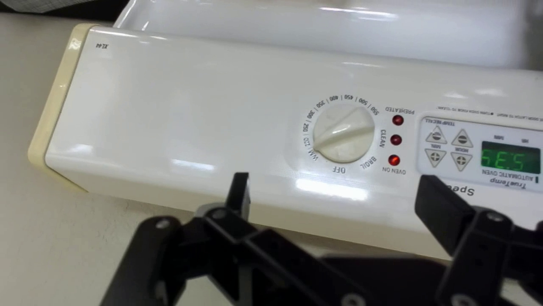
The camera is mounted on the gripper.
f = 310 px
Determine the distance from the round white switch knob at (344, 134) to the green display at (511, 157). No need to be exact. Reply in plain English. The segment joining the round white switch knob at (344, 134) and the green display at (511, 157) has a length of 0.14 m.
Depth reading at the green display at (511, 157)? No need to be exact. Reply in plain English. From where the picture was taken, the green display at (511, 157) is about 0.25 m away.
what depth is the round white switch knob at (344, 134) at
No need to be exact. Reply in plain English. Relative to the camera, the round white switch knob at (344, 134) sits at a depth of 0.26 m.
